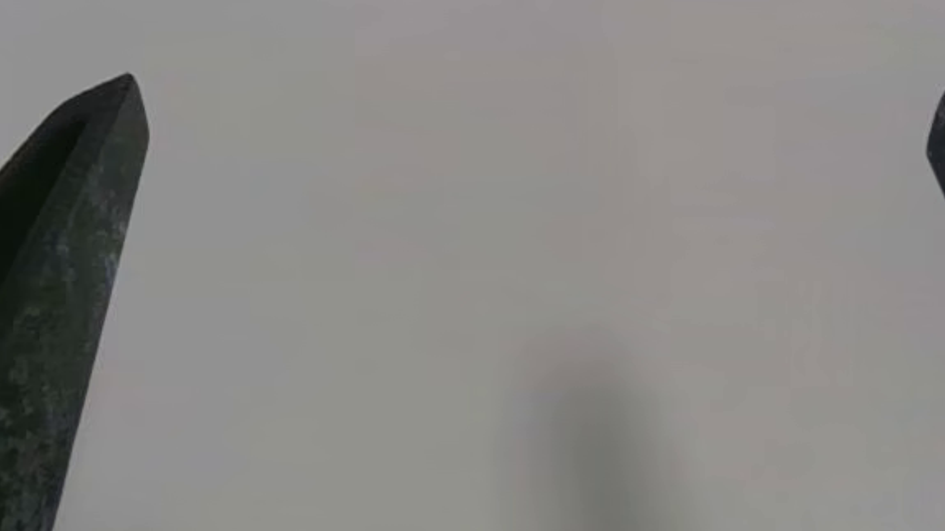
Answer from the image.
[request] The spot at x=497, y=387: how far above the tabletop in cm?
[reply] 0.0
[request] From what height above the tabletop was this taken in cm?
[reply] 17.3
